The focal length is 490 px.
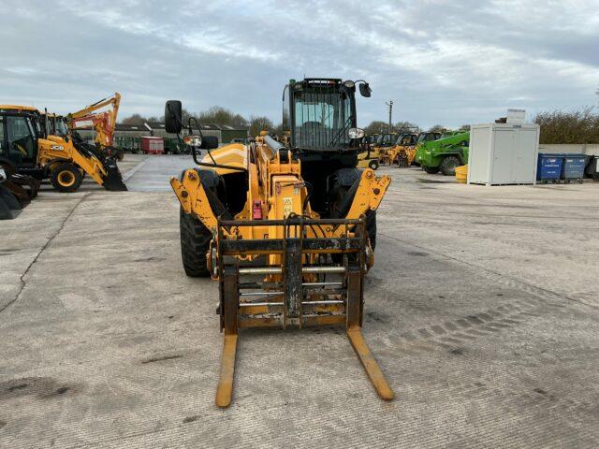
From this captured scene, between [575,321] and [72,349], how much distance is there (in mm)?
4454

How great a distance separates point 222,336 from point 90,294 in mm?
1997

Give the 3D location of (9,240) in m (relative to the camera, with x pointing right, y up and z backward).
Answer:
(-4.82, -0.27, -8.14)

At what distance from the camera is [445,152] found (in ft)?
79.7

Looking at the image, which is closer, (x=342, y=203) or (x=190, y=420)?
(x=190, y=420)

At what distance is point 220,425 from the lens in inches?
114

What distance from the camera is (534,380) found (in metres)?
3.44

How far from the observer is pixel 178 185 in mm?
4832

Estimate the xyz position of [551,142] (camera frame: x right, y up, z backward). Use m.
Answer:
(15.13, 4.91, -29.36)

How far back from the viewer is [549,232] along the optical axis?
9297 mm

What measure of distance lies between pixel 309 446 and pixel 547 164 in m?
20.9

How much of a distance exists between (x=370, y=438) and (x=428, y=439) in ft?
1.07

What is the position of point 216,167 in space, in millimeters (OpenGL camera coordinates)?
(-947, 647, -5594)

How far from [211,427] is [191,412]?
0.72ft

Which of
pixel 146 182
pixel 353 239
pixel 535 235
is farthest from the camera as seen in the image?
pixel 146 182

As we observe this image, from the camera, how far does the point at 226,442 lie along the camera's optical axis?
8.94 ft

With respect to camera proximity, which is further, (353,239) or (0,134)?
(0,134)

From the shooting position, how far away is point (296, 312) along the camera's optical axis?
13.3ft

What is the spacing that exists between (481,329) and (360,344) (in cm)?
123

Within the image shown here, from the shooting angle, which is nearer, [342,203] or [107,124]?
[342,203]

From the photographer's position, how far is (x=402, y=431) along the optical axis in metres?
2.83

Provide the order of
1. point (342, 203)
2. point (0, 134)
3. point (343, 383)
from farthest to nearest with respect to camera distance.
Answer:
point (0, 134), point (342, 203), point (343, 383)

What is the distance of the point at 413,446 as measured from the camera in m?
2.70
